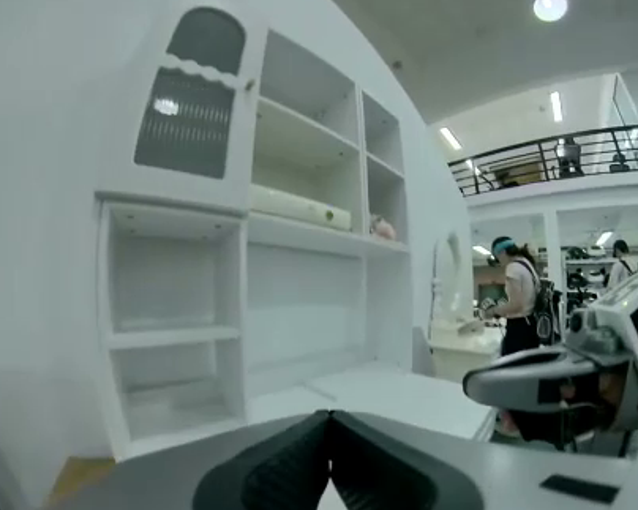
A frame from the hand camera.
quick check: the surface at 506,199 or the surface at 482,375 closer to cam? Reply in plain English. the surface at 482,375
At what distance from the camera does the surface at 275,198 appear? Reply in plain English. It's 54.9 centimeters away.
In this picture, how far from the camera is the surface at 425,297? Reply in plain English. Roughly 142.9 centimeters from the viewpoint.
